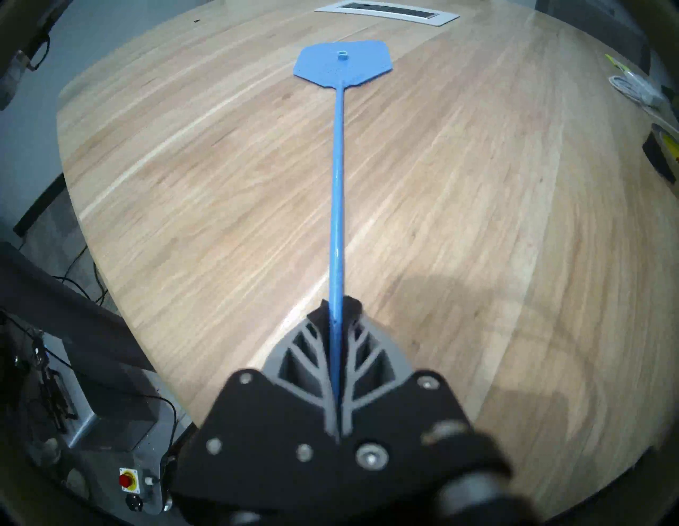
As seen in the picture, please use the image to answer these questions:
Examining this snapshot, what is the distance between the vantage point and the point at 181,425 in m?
0.665

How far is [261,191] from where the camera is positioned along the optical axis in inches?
6.52

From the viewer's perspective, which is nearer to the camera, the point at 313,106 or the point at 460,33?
the point at 313,106

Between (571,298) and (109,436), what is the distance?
0.936 meters

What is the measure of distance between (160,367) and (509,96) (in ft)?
1.104

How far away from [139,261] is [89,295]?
1.379m

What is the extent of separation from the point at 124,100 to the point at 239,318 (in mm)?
386

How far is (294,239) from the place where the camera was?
0.471 ft

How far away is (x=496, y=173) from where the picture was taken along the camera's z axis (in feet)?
0.520

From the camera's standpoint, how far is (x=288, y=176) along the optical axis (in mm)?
171

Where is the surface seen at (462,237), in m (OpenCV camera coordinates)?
(0.068, -0.011, 0.135)

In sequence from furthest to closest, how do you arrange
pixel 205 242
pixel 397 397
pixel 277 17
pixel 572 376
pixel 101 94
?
pixel 277 17
pixel 101 94
pixel 205 242
pixel 572 376
pixel 397 397

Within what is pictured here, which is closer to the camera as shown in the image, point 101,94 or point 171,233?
point 171,233

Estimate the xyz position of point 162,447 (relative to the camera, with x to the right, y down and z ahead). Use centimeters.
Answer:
(-51.3, 56.3, 63.0)

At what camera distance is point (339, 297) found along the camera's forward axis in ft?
0.400

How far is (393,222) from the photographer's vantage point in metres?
0.144

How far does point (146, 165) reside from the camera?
19.6 cm
